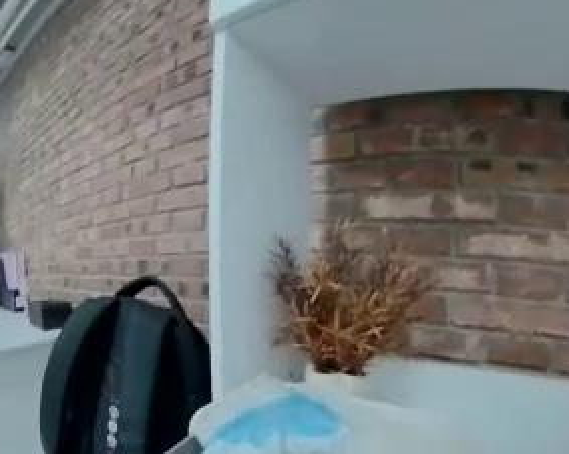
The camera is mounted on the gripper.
### Give the depth of the spot at (127, 412) relative to the camera. Answer in a sentence.
Seen from the camera, the spot at (127, 412) lies at a depth of 331 mm.

### What's the range from the camera to the spot at (151, 238)? Answer in a sentence.
The picture puts the spot at (151, 238) at a depth of 825 mm.

### Work out how far the spot at (151, 238) is from the spot at (465, 109). Answer in a sentence.
The distance from the spot at (151, 238) to the spot at (465, 109) is 793 mm.

### What's the extra depth of the spot at (465, 109) beyond the spot at (173, 420)? Answer in a sentence.
Subtracting the depth of the spot at (173, 420) from that of the spot at (465, 109) gives 149 mm.

### Which of these two is further from the camera: the spot at (485, 135), the spot at (499, 430)? Answer in a sentence.
Looking at the spot at (485, 135) and the spot at (499, 430), the one further back is the spot at (485, 135).

### the depth at the spot at (192, 123)? Answer in a sentence.
The estimated depth of the spot at (192, 123) from the camera is 787 mm.

### Estimate how far the spot at (485, 135) lies from the spot at (499, 430) in the physical scene. Answer in a sentence.
Going straight from the spot at (499, 430) to the spot at (485, 135) covers 471 mm.

